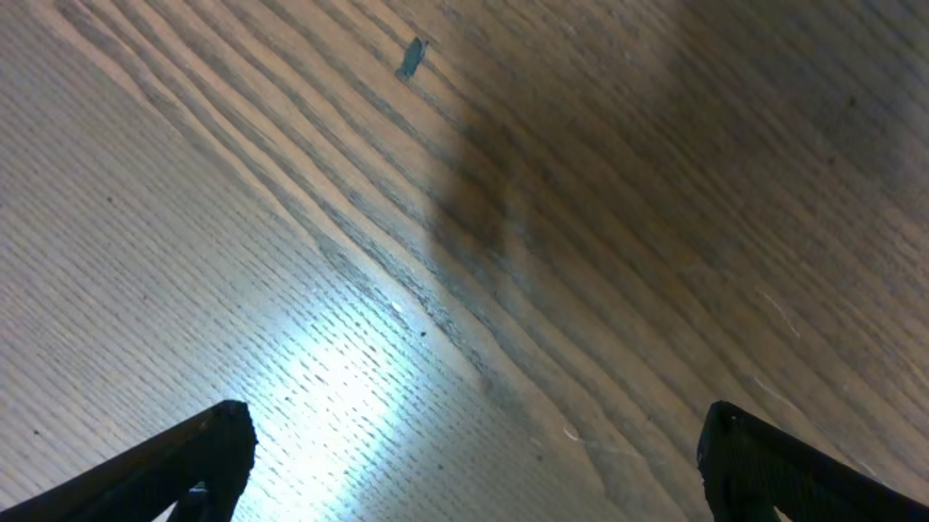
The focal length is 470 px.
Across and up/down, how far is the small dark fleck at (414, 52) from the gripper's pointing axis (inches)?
0.7 in to the left and 2.6 in up
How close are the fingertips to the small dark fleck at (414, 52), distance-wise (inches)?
5.0 in
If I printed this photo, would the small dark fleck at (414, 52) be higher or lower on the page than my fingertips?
higher
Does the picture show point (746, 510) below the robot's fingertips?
yes
